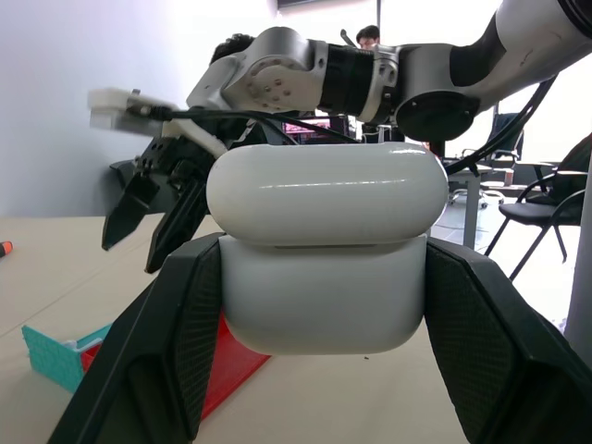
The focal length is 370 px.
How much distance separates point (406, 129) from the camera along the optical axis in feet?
1.064

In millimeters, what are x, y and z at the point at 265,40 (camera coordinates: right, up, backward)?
(-24, 144, -286)

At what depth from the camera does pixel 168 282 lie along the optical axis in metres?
0.071

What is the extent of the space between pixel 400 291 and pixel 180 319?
0.160 ft

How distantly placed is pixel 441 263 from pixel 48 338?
0.267 meters

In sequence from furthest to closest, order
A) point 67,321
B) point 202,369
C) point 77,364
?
point 67,321, point 77,364, point 202,369

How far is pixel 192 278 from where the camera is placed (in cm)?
7.2

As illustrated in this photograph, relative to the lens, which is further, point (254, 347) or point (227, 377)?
point (227, 377)

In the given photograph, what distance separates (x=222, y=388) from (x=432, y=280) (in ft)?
0.644

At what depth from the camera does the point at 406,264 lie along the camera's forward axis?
8.4cm

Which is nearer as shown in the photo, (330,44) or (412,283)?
(412,283)

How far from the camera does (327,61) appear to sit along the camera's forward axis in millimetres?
298

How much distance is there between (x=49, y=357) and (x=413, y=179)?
0.285m

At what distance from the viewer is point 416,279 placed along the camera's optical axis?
8.5 centimetres

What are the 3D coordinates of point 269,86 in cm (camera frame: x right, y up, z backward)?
(-2.0, 11.0, -29.3)

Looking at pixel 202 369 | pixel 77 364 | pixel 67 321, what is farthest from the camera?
pixel 67 321

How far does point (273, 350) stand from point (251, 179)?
43 millimetres

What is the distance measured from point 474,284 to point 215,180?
0.058 m

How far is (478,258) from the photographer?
0.252 ft

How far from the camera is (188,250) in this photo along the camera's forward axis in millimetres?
85

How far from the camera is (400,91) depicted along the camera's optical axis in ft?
1.005

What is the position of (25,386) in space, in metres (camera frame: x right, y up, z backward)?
(-0.192, -0.117, -0.258)
